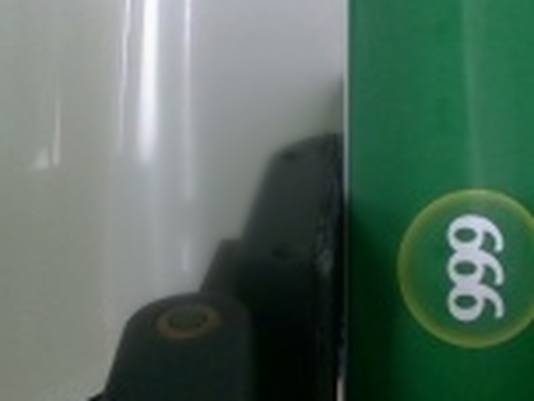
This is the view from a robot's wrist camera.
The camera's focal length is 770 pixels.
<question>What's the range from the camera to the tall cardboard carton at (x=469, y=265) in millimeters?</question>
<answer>81 millimetres or so.</answer>
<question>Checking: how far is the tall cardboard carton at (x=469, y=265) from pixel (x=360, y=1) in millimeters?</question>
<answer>About 32 millimetres.</answer>
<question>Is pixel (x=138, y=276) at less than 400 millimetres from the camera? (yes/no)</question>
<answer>Yes</answer>
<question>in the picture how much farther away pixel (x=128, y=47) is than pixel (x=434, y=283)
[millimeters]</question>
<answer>About 148 millimetres.</answer>
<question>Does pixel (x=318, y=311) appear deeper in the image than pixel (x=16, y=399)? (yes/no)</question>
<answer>No</answer>
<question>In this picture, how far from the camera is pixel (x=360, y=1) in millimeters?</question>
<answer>About 85 millimetres.</answer>
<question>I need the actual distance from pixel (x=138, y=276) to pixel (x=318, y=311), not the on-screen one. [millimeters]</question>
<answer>Estimated: 158 millimetres.</answer>
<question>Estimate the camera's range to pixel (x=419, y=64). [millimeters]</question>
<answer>Roughly 82 millimetres from the viewpoint.</answer>
